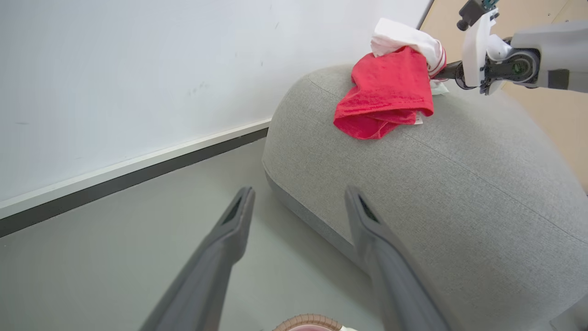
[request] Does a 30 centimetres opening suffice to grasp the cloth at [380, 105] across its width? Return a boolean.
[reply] True
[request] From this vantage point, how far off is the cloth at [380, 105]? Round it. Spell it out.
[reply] Thirty-one centimetres.
